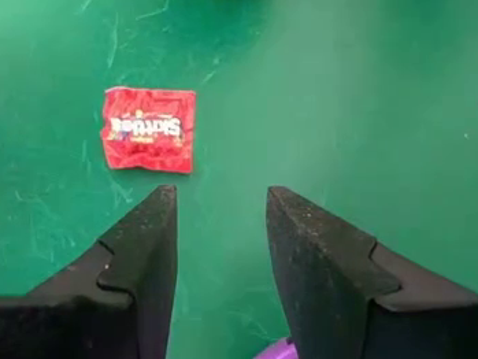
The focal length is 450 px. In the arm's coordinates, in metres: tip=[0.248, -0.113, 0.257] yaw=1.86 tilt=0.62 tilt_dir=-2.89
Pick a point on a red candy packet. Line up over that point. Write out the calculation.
Red candy packet: at (147, 134)
Going straight down, the gripper lands at: (190, 236)
Gap right in the picture ≈ -0.036 m
Gap up in the picture ≈ 0.084 m
Picture right, in the arm's axes = (cos(yaw), sin(yaw)) = (cos(1.86), sin(1.86)) = (-0.285, 0.958)
Picture up, in the arm's axes = (-sin(yaw), cos(yaw)) = (-0.958, -0.285)
Move = gap right × picture right + gap up × picture up = -0.036 × (-0.285, 0.958) + 0.084 × (-0.958, -0.285) = (-0.070, -0.058) m
New position = tip + move = (0.248, -0.113) + (-0.070, -0.058) = (0.178, -0.171) m
Length of the move = √((-0.070)² + (-0.058)²) = 0.091 m
Lined up before the move (within 0.02 m)? 0.091 ≥ 0.02, so no
